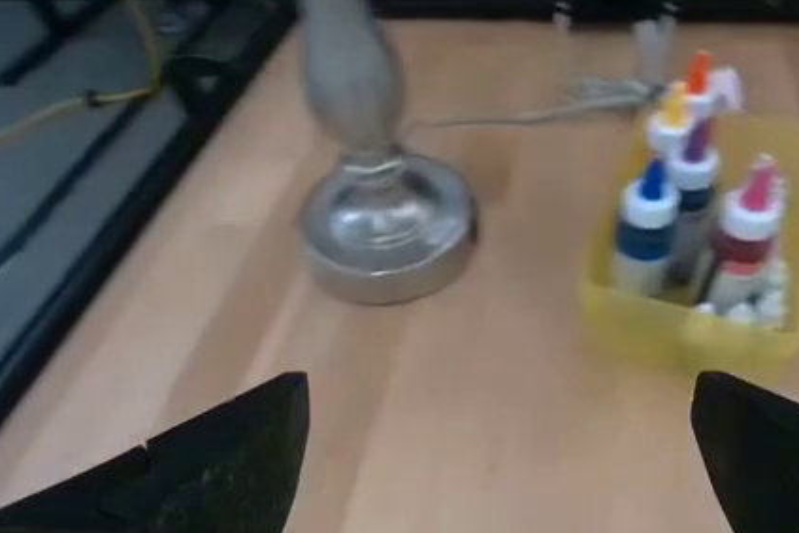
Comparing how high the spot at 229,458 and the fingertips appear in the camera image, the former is lower.
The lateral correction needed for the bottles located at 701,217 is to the right.
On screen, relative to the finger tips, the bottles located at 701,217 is higher.
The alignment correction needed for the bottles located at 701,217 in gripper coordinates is 0.138 m right and 0.024 m down.
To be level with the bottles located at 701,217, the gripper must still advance 0.262 m.
